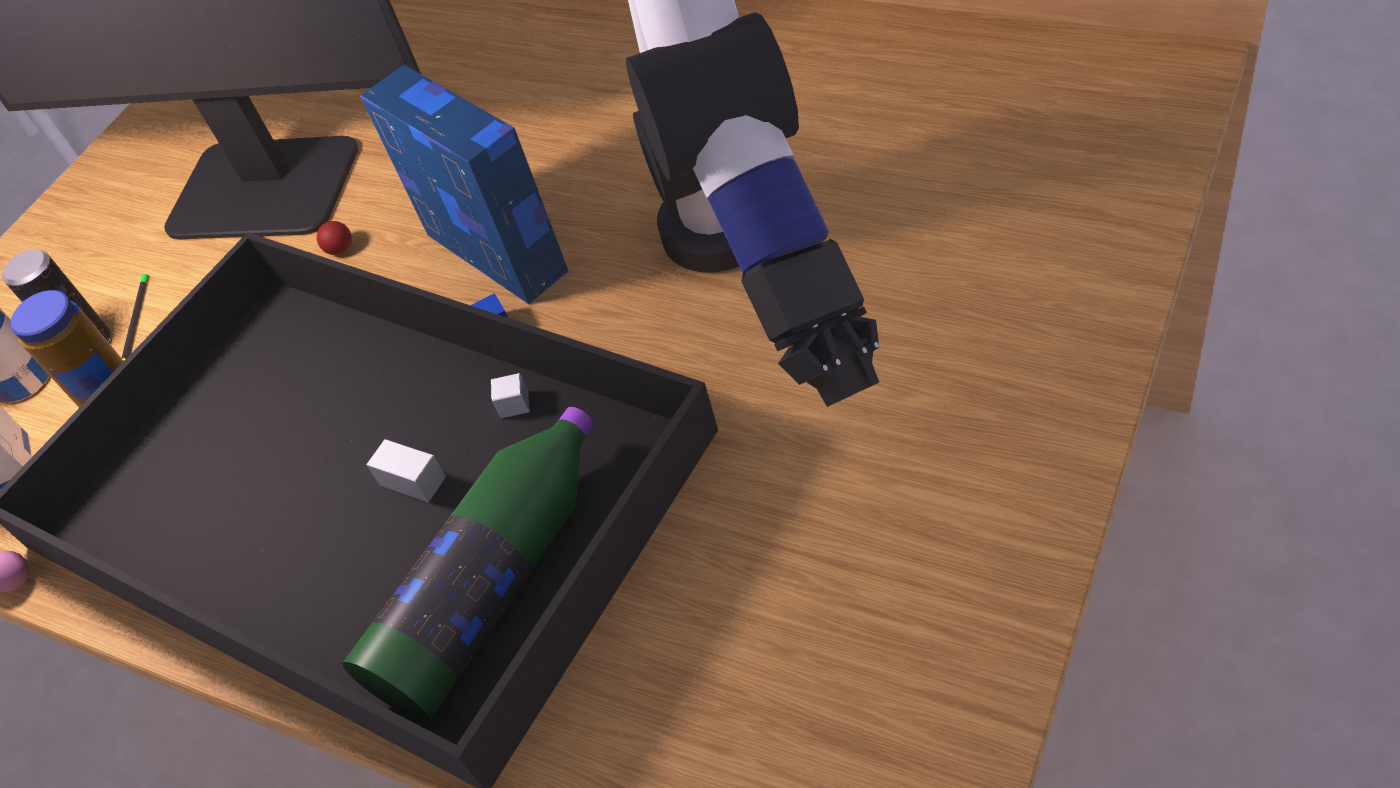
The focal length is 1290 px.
| depth at the monitor at pixel (x=203, y=70) (feet) | 4.8 |
| the box at pixel (x=406, y=470) to the monitor at pixel (x=203, y=70) straight line (feet) | 1.9 |
| real distance the jar at pixel (x=64, y=343) to the point at (x=445, y=454) (feet) | 1.3 |
| the box at pixel (x=406, y=470) camera depth (feet) | 4.1 |
| d(the point at (x=1009, y=71), the point at (x=770, y=291)) (feet) | 2.3 |
| range to the point at (x=342, y=155) (feet) | 5.3 |
| which nearer the point at (x=1097, y=704) vs the point at (x=177, y=578) | point at (x=177, y=578) |
